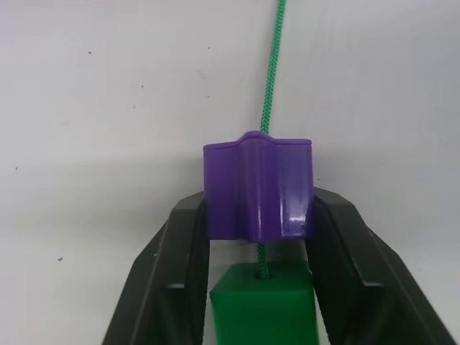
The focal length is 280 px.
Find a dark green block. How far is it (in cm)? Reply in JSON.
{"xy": [261, 301], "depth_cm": 7.9}
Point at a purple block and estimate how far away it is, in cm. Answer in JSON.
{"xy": [257, 188], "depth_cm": 7.6}
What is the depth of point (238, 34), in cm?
10.8
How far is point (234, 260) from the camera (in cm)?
10.1
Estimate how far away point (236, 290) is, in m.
0.082
